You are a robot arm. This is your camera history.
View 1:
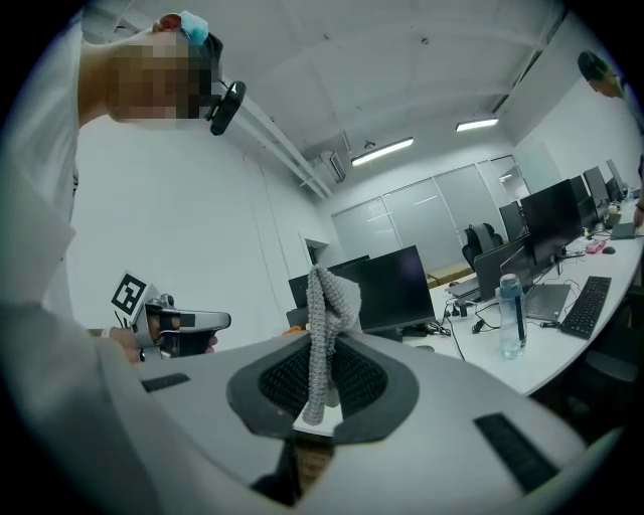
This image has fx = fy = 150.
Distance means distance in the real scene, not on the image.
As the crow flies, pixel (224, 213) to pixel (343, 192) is 8.9ft.
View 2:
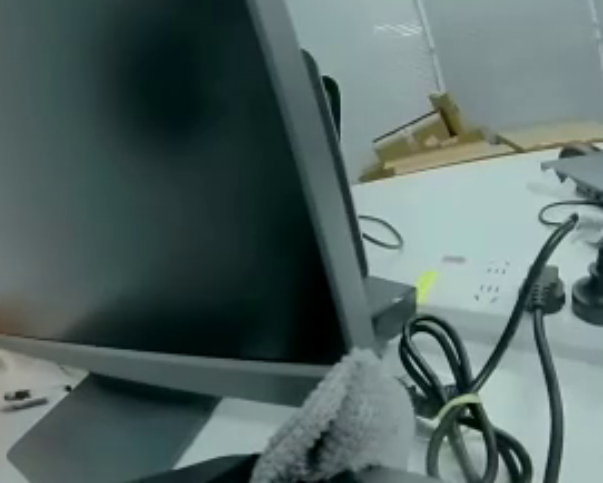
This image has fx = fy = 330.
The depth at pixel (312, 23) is 7.4ft.
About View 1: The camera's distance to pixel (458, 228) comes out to 8.0ft.
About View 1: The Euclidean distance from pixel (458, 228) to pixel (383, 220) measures 5.1ft.
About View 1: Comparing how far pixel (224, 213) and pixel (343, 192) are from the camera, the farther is pixel (343, 192).
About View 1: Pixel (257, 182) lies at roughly 5.3ft from the camera.
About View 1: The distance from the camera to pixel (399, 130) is 8.4ft.
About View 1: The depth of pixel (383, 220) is 9.8ft.
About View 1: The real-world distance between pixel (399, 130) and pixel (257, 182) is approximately 10.5ft.
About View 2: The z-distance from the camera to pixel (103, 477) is 0.6ft.
